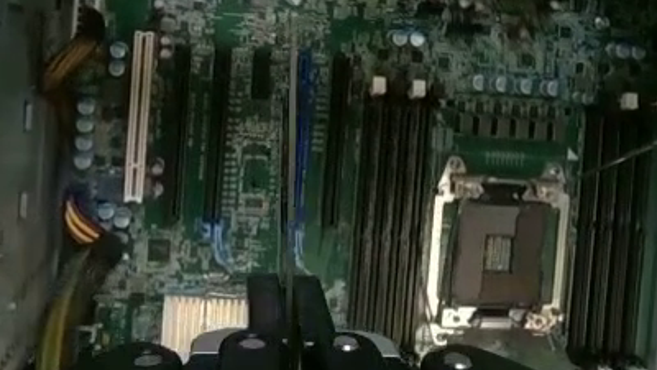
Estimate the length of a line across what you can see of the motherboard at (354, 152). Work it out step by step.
Actual size ≈ 31.1 cm
Edge pixels: (68, 141), (644, 165)
Size in pixels = sqrt((644 - 68)^2 + (165 - 141)^2) = 576 px
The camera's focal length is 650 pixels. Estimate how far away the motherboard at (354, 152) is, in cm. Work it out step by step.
Distance = focal length * actual size / size in pixels = 650 * 31.1 / 576 = 35.1 cm
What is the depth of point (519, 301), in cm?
35.0
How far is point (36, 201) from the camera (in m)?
0.300
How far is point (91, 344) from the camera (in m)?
0.331
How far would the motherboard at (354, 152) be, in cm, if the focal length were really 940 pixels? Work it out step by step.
Distance = focal length * actual size / size in pixels = 940 * 31.1 / 576 = 50.8 cm
